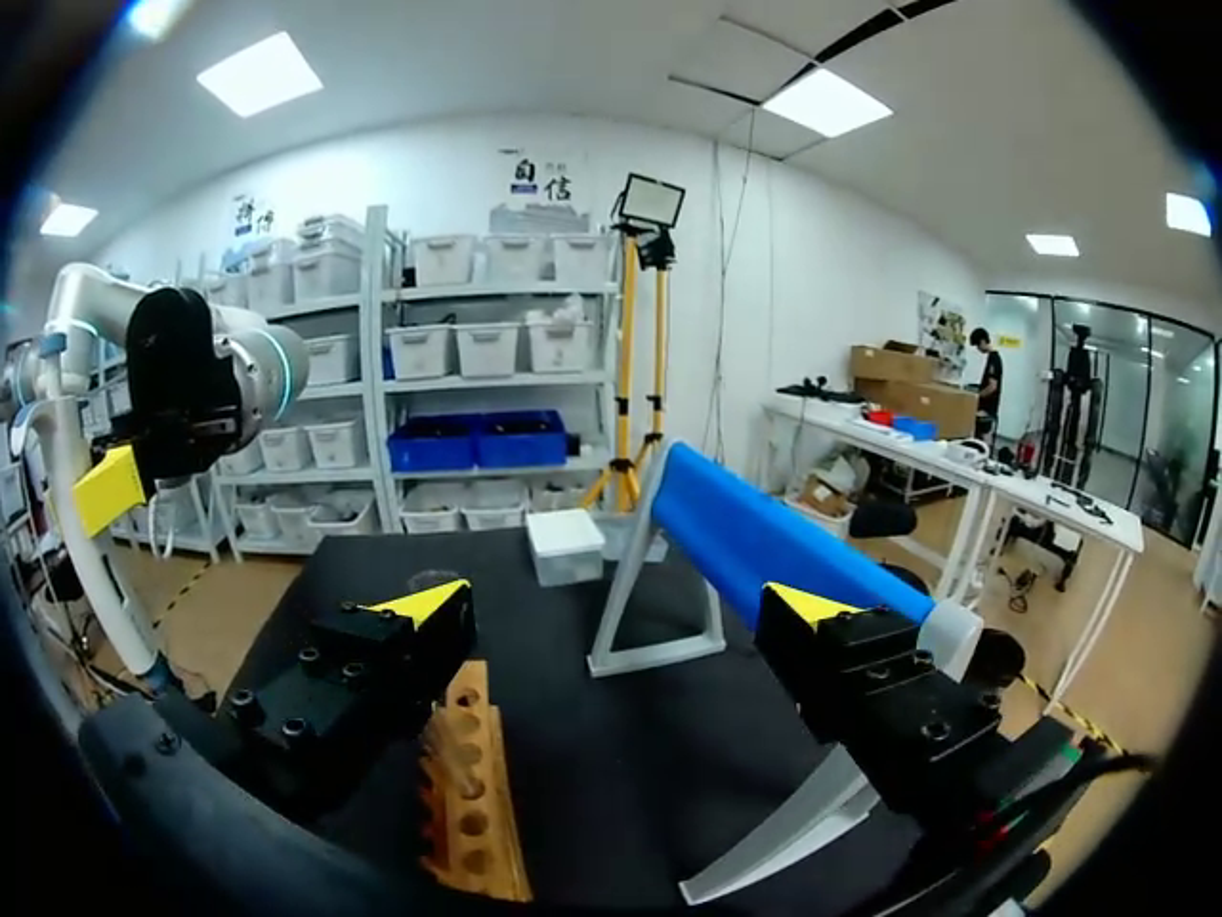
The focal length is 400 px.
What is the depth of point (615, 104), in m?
1.792
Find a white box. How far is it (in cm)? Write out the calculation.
Pixel: (566, 539)
Edge pixels: (531, 553), (604, 540)
Apparent size = sqrt((604 - 531)**2 + (553 - 540)**2) = 74 px
Physical size ~ 11.0 cm
Distance from the camera = focal length * physical size / apparent size = 400 * 11.0 / 74 = 59.5 cm
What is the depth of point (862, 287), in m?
2.817
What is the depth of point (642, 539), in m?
0.365
